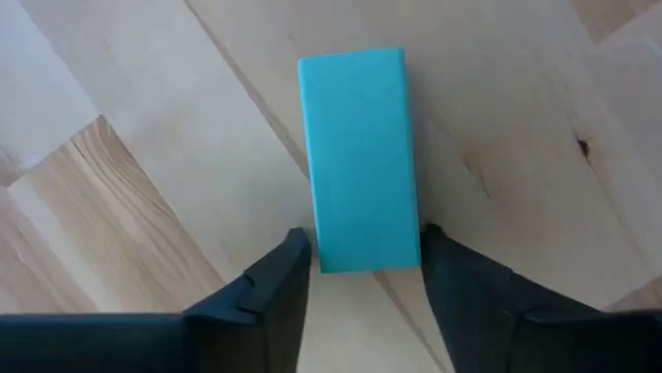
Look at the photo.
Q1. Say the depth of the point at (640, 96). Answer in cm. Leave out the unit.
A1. 8.7

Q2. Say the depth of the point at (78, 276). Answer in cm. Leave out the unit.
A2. 9.4

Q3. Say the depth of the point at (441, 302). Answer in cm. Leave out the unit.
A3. 9.0

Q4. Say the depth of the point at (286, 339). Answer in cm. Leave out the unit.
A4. 7.4

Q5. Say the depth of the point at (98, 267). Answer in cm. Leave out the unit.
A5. 9.4

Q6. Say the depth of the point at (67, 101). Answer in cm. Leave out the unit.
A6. 8.6

